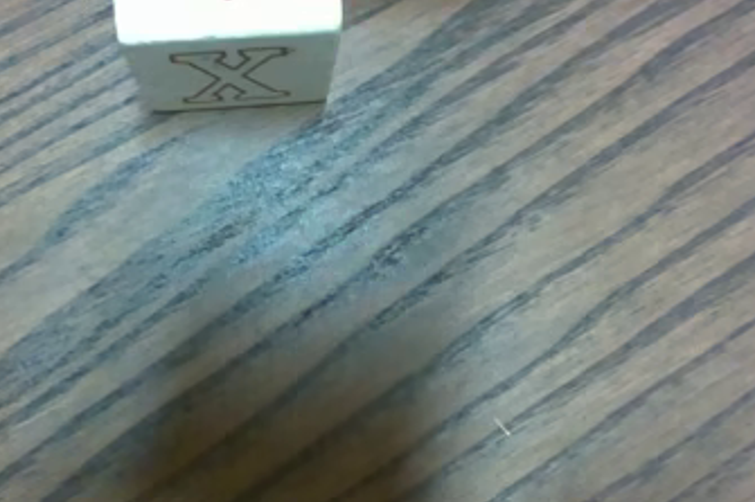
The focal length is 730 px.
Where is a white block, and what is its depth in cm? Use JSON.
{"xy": [226, 12], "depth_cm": 9.4}
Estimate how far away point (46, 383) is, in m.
0.121
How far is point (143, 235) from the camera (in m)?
0.123
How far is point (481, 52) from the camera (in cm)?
12.5
